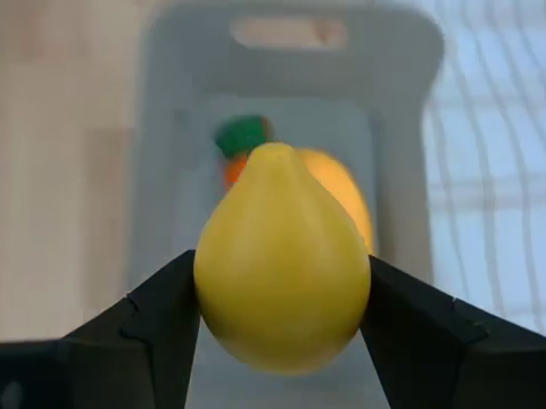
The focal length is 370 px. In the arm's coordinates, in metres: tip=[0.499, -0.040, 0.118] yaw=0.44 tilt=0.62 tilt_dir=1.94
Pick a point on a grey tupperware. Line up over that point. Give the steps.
Grey tupperware: pixel (341, 97)
Going straight down, the gripper lands at: (283, 271)
Offset right in the image ≈ 0.052 m
Offset up in the image ≈ 0.118 m
Image right, in the arm's axes = (cos(yaw), sin(yaw)) = (cos(0.44), sin(0.44)) = (0.905, 0.426)
Image up, in the arm's axes = (-sin(yaw), cos(yaw)) = (-0.426, 0.905)
Move = offset right × image right + offset up × image up = 0.052 × (0.905, 0.426) + 0.118 × (-0.426, 0.905) = (-0.003, 0.129) m
Target = tip + move = (0.499, -0.040) + (-0.003, 0.129) = (0.496, 0.089) m
Distance to move = √((-0.003)² + 0.129²) = 0.129 m
Lined up before moving (within 0.02 m)? 0.129 ≥ 0.02, so no
